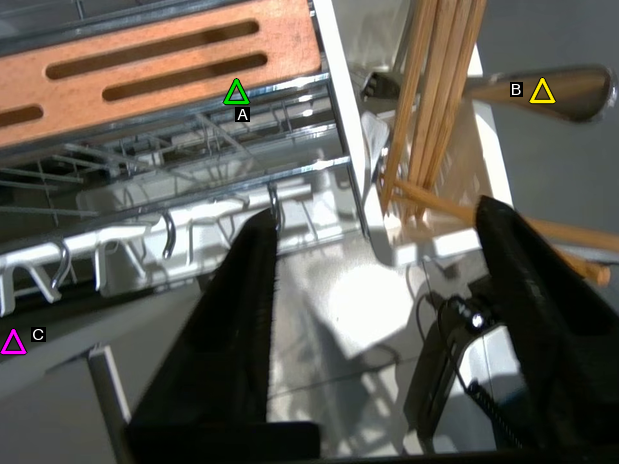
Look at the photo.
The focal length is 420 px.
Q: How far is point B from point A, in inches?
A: 5.7 inches
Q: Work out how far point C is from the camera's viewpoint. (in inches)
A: 12.0 inches
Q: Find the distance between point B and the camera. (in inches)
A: 6.8 inches
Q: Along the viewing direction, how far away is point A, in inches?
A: 8.5 inches
